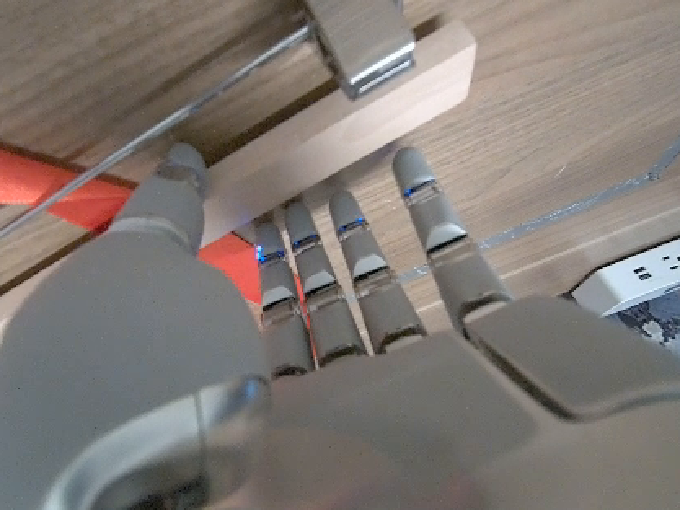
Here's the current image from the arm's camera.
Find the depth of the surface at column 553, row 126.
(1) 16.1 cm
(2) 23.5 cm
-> (2)
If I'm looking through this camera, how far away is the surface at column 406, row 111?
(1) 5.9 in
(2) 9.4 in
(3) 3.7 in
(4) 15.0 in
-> (1)
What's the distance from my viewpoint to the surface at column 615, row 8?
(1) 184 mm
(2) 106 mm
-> (1)
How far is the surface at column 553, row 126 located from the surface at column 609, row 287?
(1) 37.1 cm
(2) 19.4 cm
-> (1)
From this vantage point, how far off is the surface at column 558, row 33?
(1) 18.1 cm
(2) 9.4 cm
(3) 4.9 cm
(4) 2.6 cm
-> (1)
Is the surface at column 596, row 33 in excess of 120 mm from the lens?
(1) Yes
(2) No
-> (1)
